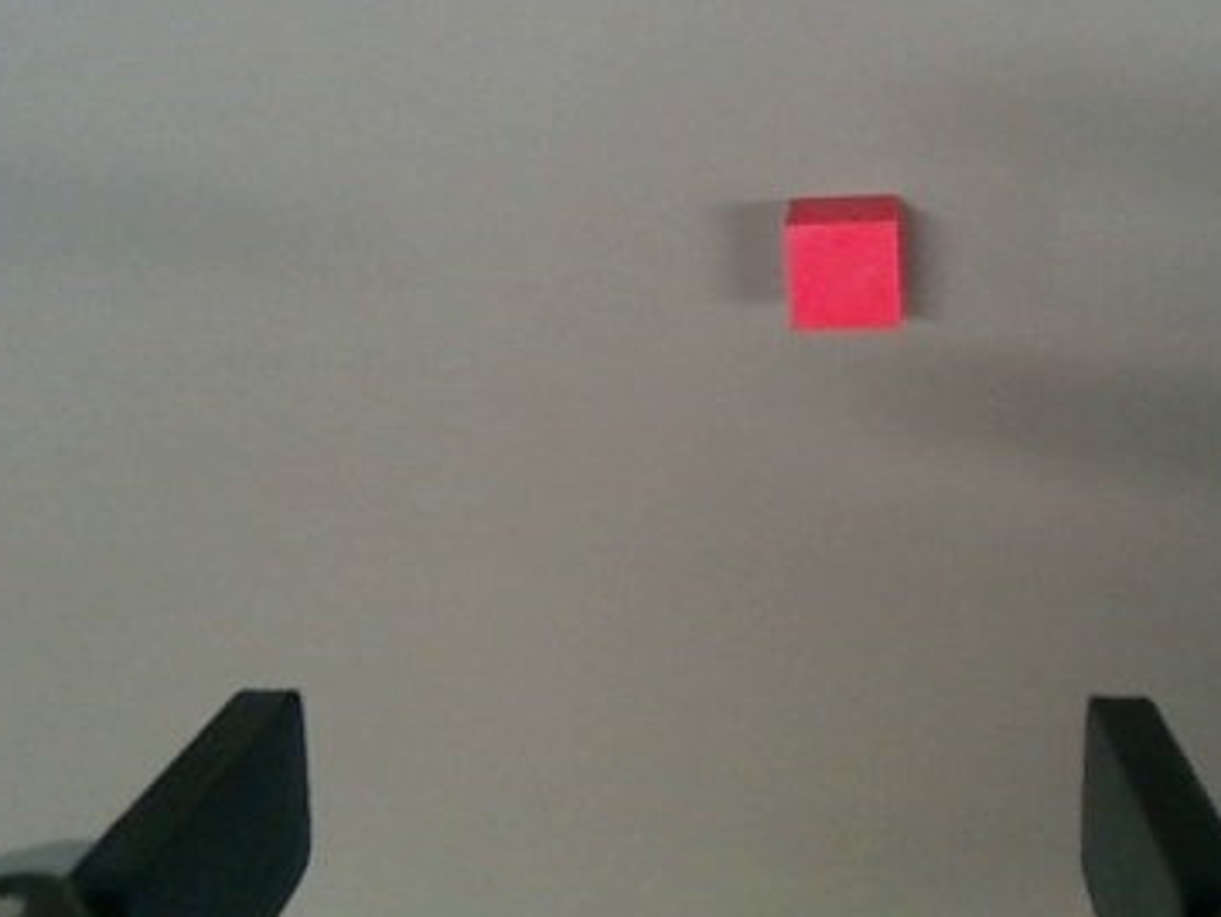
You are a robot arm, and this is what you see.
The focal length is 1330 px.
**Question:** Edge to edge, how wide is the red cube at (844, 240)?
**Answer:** 3.5 cm

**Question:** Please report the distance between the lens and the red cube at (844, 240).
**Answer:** 40.7 cm

